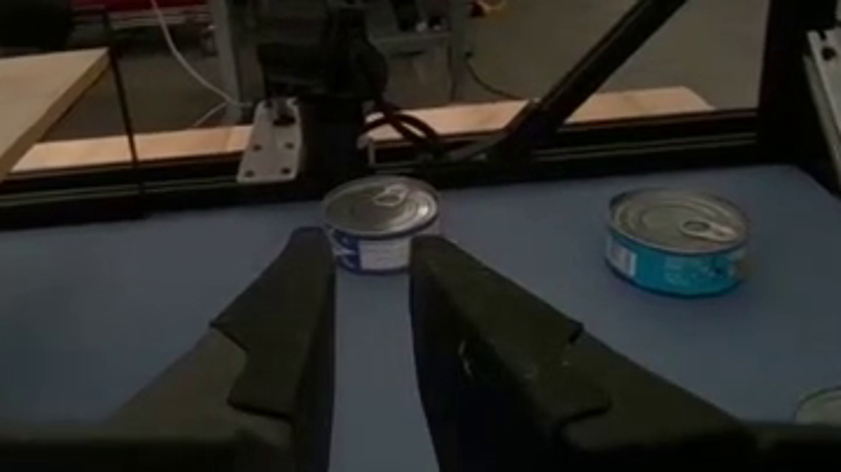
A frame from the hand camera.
Is the gripper going to be short of the silver lid at pixel (x=379, y=206) even after moving 70cm in the direction it points?
no
Is the gripper going to be short of the blue-labelled tin at pixel (x=678, y=230) even after moving 76cm in the direction it points?
no
Is it a move to the right to line the TCP up with the blue-labelled tin at pixel (x=678, y=230)?
yes
